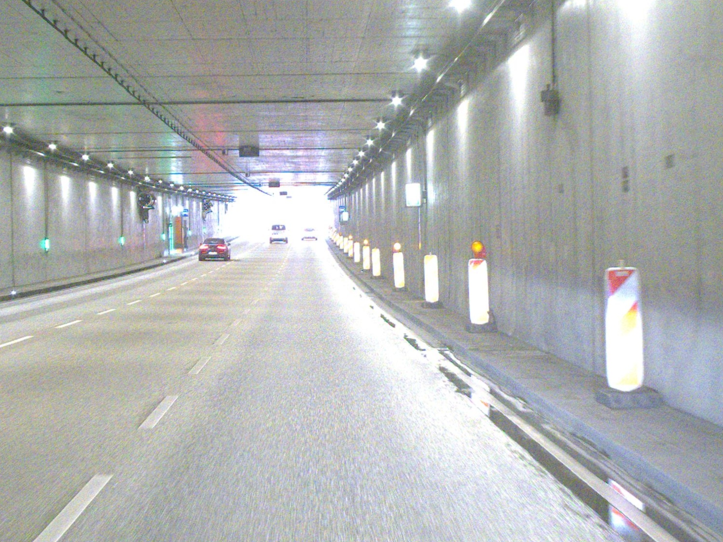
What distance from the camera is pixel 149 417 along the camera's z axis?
589 inches

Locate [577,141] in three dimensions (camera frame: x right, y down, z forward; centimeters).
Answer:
(259, -153, 2002)

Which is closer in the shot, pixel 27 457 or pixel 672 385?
pixel 27 457

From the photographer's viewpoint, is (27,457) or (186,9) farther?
(186,9)

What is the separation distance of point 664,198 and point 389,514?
6135 mm

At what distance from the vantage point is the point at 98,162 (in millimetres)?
70784

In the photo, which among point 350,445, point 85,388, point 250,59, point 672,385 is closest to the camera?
point 350,445

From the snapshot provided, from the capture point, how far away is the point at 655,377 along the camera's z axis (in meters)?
15.2

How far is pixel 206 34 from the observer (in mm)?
28442

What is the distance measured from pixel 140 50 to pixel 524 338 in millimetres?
10184

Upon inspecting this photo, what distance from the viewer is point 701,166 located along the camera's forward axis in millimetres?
13483

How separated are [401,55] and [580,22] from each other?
1256 centimetres

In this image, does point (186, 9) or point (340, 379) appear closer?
point (340, 379)

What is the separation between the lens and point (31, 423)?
559 inches

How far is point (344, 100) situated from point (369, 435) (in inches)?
1121

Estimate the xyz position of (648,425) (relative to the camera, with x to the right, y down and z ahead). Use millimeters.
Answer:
(2338, 1250, 13654)

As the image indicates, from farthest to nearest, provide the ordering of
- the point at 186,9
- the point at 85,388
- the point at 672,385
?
the point at 186,9
the point at 85,388
the point at 672,385

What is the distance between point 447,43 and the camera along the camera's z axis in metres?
29.7

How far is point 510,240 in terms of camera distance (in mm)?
27286

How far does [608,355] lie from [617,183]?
1.78 metres

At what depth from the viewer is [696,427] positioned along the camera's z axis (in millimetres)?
13170

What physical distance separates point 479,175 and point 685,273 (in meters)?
18.2

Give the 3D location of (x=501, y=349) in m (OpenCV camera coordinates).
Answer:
(1.97, 1.10, 23.65)
